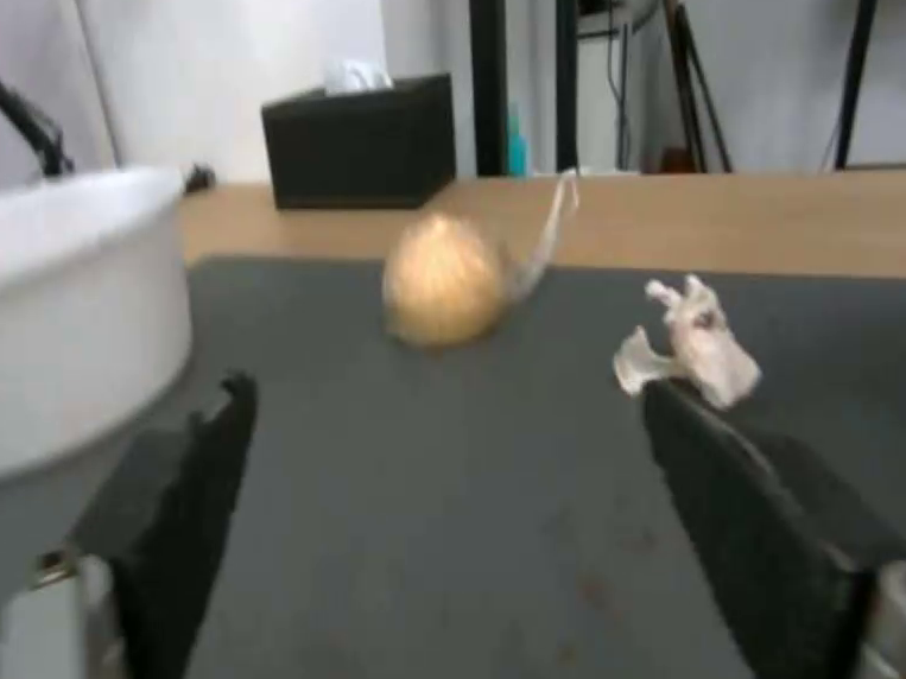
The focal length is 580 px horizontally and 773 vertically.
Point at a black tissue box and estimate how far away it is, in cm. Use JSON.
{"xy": [355, 151], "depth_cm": 65.7}
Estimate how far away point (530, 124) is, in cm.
133.4
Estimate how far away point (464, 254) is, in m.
0.373
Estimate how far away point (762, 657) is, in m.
0.095
